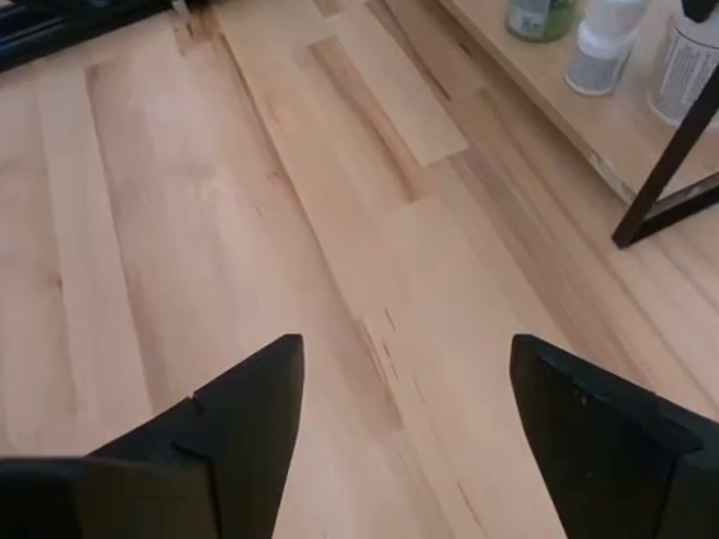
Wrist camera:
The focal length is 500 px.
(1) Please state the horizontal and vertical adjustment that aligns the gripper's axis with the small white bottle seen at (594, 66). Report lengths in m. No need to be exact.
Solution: 0.13 m right and 0.07 m up
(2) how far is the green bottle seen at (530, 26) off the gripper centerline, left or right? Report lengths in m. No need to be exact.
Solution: 0.11 m right
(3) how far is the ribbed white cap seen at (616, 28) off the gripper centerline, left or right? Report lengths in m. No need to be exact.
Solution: 0.13 m right
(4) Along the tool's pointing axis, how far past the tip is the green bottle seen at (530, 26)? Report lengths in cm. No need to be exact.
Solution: Roughly 29 cm
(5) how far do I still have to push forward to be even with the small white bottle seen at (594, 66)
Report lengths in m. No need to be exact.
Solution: Roughly 0.24 m
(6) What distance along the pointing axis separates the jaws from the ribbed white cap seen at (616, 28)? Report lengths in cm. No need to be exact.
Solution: Roughly 22 cm
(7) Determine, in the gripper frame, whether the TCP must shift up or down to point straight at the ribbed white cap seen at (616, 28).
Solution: Up
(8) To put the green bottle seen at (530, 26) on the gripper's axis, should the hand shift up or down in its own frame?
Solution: Up
